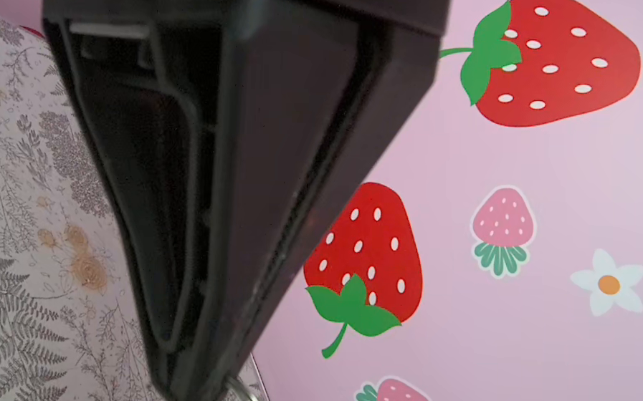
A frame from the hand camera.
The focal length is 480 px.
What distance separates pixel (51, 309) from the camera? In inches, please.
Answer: 17.0
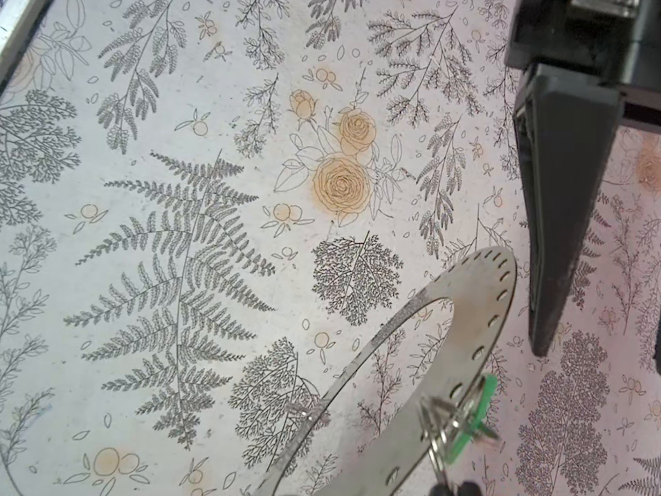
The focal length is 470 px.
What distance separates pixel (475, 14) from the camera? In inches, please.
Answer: 15.0
